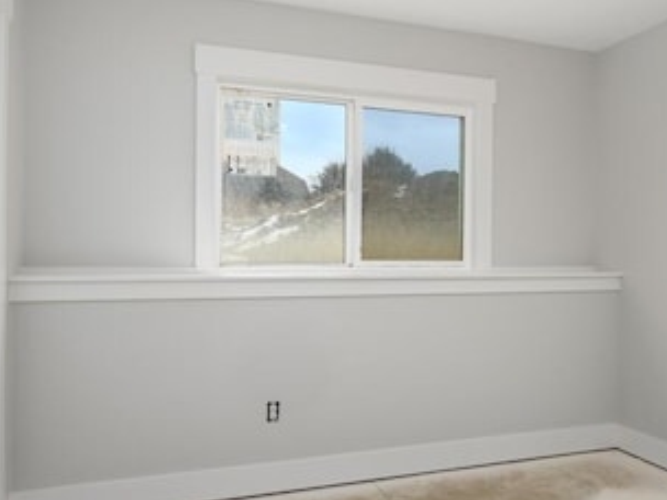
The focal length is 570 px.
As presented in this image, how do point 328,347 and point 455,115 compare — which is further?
point 455,115

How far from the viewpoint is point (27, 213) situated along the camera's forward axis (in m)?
2.61

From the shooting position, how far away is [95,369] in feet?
8.28

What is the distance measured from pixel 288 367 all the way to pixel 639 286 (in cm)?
212

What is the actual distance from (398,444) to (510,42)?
8.01ft

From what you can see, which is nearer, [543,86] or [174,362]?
[174,362]

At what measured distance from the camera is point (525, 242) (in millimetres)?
3489

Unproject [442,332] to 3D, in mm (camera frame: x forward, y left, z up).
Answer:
(3115, -599, -451)

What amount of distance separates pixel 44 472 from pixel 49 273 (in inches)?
33.7

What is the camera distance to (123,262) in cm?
274

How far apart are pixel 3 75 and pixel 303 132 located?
1440mm

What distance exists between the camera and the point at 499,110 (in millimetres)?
3434

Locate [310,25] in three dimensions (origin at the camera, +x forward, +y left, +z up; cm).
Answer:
(302, 12, 119)

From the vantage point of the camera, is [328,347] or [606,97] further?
[606,97]

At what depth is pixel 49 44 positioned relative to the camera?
2.63m

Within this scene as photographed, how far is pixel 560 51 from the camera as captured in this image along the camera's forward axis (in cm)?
358

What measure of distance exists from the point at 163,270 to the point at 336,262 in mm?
945

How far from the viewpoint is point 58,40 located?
2.65m

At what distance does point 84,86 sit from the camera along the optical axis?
2.68m

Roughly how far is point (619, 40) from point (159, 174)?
9.25 feet

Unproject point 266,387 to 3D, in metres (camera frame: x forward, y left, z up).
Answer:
(2.78, 0.32, -0.67)
